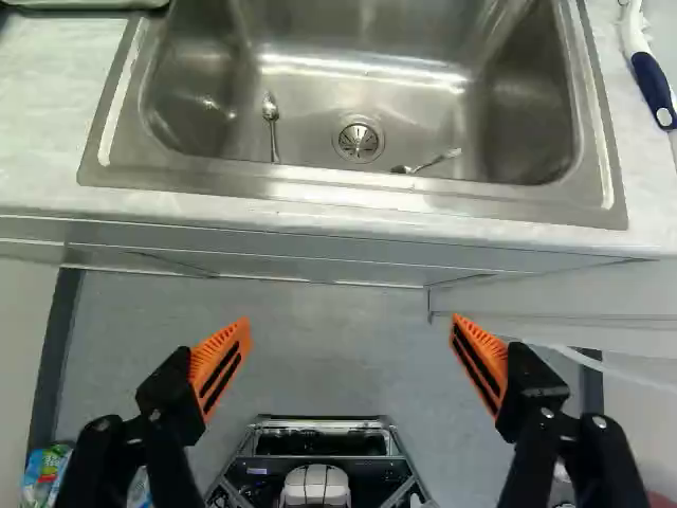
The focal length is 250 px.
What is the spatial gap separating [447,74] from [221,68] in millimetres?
455

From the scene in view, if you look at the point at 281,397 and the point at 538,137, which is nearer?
the point at 538,137

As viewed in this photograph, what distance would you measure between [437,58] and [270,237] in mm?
541

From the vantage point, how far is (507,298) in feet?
2.146

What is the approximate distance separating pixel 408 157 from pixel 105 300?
1320 mm

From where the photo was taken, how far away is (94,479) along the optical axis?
0.081m

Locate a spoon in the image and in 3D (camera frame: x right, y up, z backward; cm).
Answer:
(272, 113), at (-15.5, 31.3, -52.3)

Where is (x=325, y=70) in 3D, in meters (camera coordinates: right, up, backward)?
(-0.047, 0.420, -0.543)

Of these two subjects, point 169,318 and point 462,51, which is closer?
point 462,51

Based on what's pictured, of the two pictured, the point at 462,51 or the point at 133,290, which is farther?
the point at 133,290

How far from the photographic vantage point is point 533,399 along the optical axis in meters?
0.108

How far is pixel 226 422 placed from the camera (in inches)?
40.09

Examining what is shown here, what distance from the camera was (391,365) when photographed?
109.7cm

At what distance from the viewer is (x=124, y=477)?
100 millimetres

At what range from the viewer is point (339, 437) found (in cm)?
97.8

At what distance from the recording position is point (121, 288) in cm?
106.9

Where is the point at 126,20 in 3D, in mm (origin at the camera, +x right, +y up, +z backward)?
(-281, 311, -306)

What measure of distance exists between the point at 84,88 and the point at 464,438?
4.855 ft
